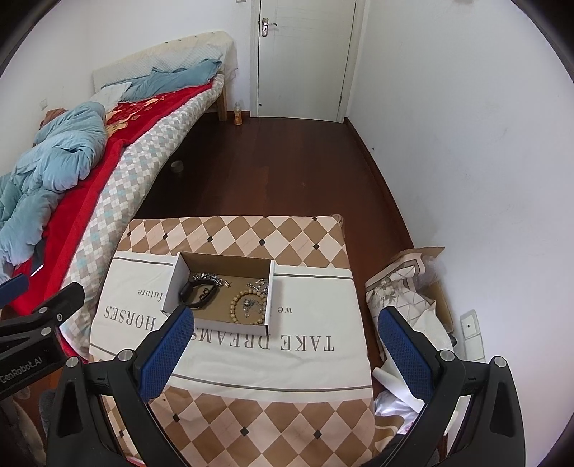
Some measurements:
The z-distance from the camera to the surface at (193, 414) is 27 cm.
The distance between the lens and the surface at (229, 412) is 28 cm.
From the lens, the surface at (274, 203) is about 121 cm away.
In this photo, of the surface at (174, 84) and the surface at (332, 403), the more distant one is the surface at (174, 84).
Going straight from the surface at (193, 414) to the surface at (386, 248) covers 110 cm.
